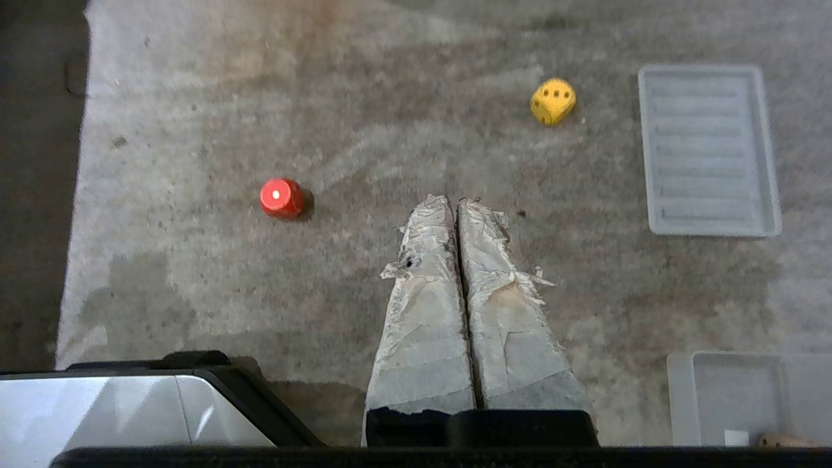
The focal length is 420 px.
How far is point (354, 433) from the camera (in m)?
0.605
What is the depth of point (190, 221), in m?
0.679
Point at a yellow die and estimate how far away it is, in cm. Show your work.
Pixel: (554, 101)
Endpoints: (538, 87), (567, 115)
Span in the image = √((567 - 538)² + (115 - 87)²) = 40 px
Actual span ≈ 6.0 cm
Depth = focal length × actual span / span in the image = 420 × 6.0 / 40 = 63.0 cm
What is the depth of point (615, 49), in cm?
68.5
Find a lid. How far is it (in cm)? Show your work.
Pixel: (708, 149)
Endpoints: (643, 156), (771, 145)
Span in the image = √((771 - 643)² + (156 - 145)²) = 128 px
Actual span ≈ 19.2 cm
Depth = focal length × actual span / span in the image = 420 × 19.2 / 128 = 63.0 cm
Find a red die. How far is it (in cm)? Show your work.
Pixel: (282, 198)
Endpoints: (259, 196), (305, 200)
Span in the image = √((305 - 259)² + (200 - 196)²) = 46 px
Actual span ≈ 6.7 cm
Depth = focal length × actual span / span in the image = 420 × 6.7 / 46 = 61.2 cm
